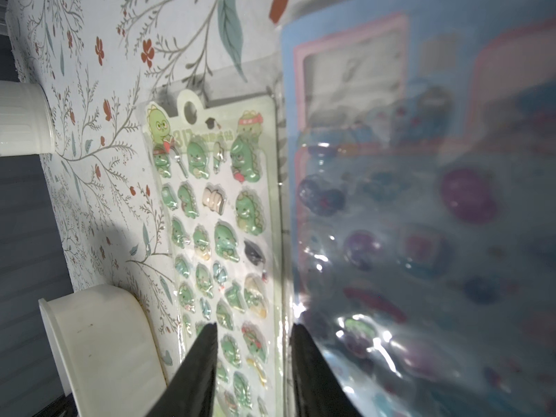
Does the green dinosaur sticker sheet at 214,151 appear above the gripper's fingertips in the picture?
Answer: Yes
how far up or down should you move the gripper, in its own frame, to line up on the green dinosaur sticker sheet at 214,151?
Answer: 5.9 centimetres up
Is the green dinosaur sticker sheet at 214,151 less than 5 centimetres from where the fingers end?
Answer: No
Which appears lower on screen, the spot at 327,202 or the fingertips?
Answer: The fingertips
